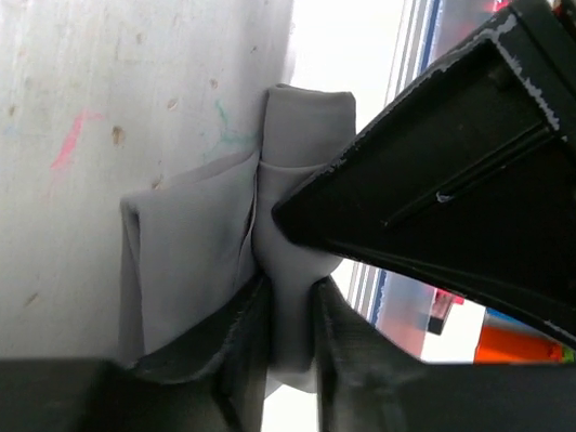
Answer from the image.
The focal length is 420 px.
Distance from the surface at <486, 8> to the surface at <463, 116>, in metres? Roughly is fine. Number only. 0.61
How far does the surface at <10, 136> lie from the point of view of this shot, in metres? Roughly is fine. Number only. 0.07
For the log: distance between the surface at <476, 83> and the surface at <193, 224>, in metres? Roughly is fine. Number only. 0.07
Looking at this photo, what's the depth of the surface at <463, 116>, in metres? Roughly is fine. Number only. 0.09
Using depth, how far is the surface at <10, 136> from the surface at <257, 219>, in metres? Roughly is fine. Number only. 0.07
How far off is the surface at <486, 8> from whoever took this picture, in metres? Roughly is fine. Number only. 0.57
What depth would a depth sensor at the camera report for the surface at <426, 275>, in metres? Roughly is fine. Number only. 0.10
